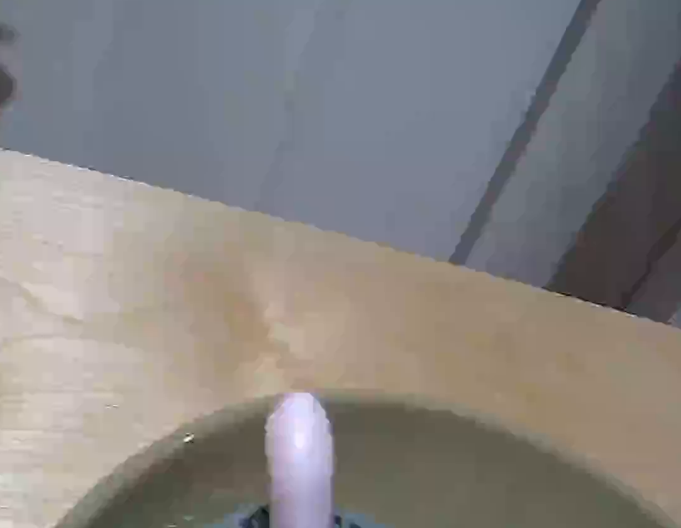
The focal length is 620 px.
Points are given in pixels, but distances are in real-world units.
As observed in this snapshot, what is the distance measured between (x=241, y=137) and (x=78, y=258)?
1.458 m

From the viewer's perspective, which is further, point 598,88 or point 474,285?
point 598,88

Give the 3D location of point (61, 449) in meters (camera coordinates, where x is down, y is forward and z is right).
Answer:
(0.071, 0.226, -0.110)

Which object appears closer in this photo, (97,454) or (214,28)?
(97,454)

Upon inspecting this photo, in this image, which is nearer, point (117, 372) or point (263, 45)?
point (117, 372)

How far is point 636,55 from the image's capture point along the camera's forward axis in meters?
1.832

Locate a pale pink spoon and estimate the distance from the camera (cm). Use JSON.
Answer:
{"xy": [300, 484], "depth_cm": 9.9}

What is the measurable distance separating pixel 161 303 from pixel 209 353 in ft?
0.143

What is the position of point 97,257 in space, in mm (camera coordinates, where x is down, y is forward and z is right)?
(-6, 338, -136)

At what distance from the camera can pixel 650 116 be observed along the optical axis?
1.939 metres

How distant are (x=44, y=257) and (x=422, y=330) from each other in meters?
0.236

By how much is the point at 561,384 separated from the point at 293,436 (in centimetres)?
35.3

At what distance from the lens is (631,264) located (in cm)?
223.7

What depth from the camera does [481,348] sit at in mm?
411

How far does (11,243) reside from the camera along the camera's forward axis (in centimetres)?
32.1

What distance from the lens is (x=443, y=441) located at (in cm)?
20.8

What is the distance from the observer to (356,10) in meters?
1.529

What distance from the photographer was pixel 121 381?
267mm
